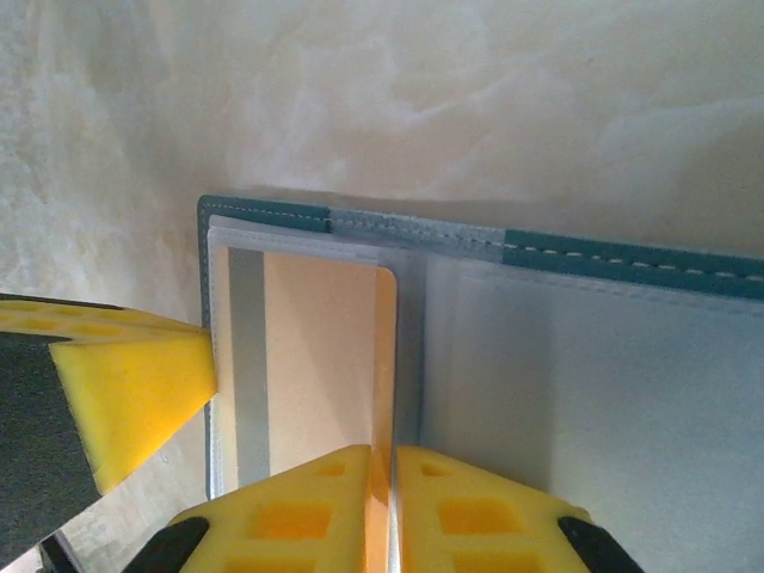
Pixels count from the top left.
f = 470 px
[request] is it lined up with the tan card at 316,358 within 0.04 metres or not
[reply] Yes
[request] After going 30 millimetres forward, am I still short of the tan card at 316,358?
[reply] No
